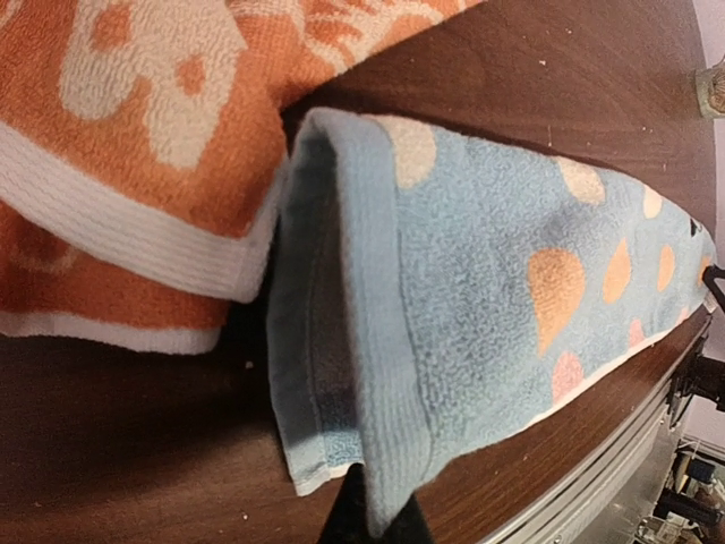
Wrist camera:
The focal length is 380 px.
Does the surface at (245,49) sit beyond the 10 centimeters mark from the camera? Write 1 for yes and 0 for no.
0
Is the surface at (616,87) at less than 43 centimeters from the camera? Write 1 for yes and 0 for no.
1
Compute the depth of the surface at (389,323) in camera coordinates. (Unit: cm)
Roughly 8.7 centimeters.
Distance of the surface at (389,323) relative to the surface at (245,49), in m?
Roughly 0.068 meters in a straight line.
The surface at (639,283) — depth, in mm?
Estimated at 242 millimeters.
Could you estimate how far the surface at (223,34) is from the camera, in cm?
The surface at (223,34) sits about 6.0 centimeters away.
